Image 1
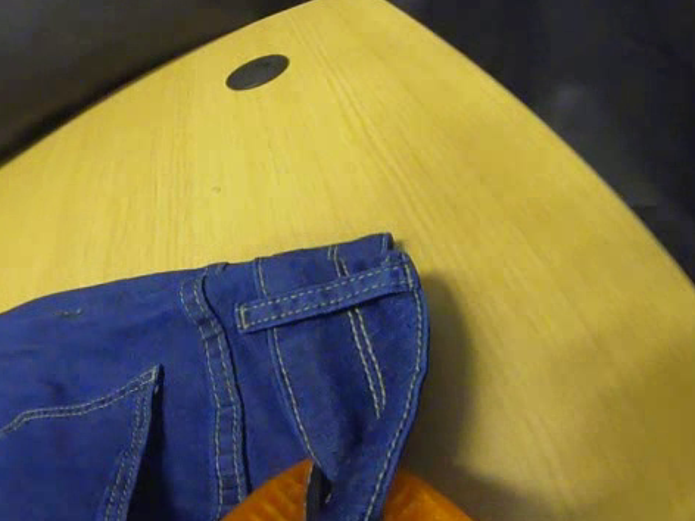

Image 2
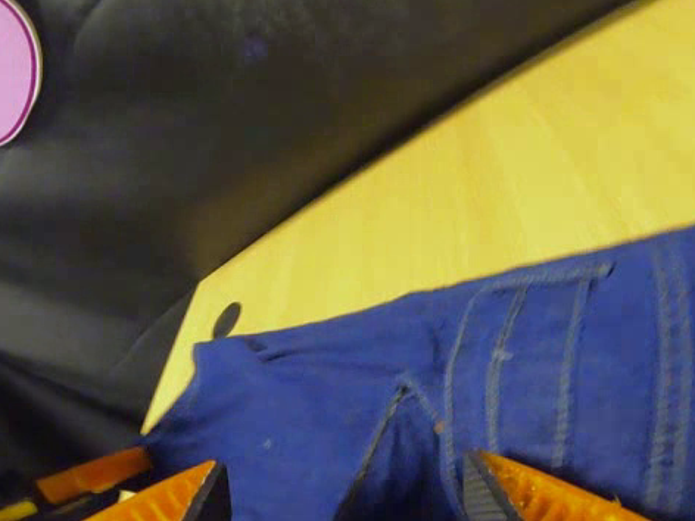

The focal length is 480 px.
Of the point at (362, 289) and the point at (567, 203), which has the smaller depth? point at (567, 203)
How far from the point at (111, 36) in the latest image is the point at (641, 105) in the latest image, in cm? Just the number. 44.8
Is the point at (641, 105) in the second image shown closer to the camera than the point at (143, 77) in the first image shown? yes
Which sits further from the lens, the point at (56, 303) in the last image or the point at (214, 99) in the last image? point at (56, 303) in the last image
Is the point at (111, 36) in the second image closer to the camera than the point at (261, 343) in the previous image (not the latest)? no
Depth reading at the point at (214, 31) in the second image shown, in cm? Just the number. 36.3
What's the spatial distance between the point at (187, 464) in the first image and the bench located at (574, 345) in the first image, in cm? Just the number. 16.0
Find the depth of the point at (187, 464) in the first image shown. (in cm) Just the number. 16.2
